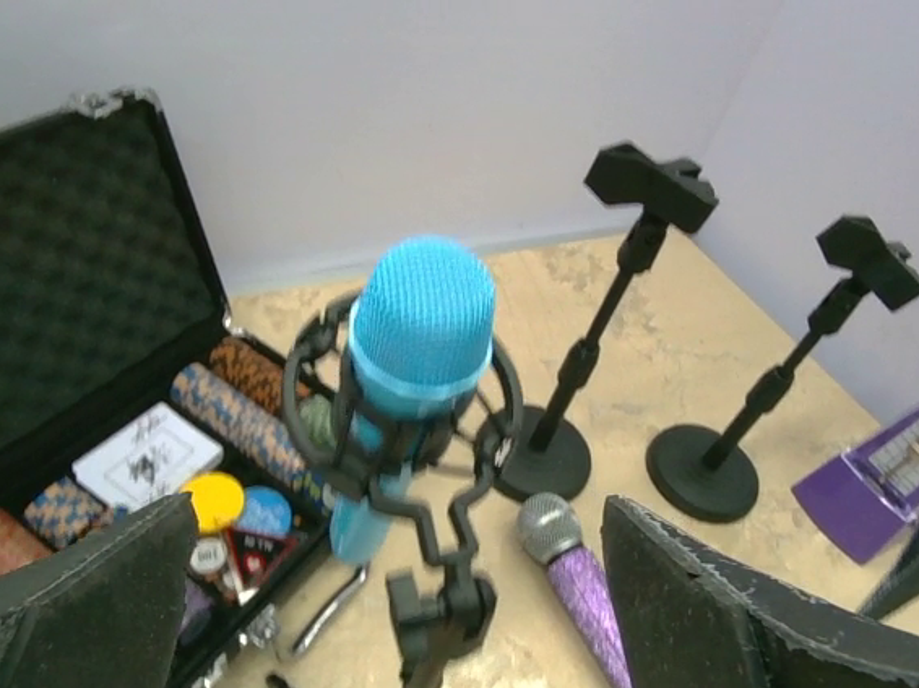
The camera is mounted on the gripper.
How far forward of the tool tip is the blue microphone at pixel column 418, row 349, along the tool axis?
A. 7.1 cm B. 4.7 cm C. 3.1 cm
A
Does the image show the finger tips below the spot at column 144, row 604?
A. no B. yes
A
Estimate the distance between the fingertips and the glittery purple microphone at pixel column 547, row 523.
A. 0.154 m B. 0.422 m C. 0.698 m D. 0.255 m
B
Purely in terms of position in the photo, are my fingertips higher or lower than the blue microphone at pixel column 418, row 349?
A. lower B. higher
A
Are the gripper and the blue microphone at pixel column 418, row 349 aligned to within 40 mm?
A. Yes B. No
A
